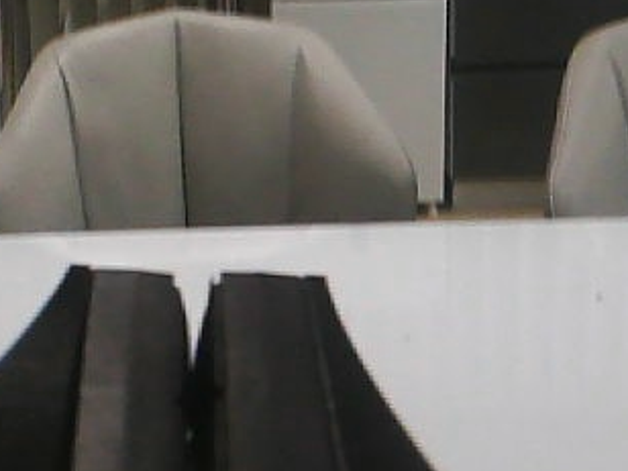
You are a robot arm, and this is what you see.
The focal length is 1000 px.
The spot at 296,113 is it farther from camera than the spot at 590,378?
yep
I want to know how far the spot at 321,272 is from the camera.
It's 81.7 centimetres away.
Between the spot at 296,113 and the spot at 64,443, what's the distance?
Roughly 108.8 centimetres in a straight line.
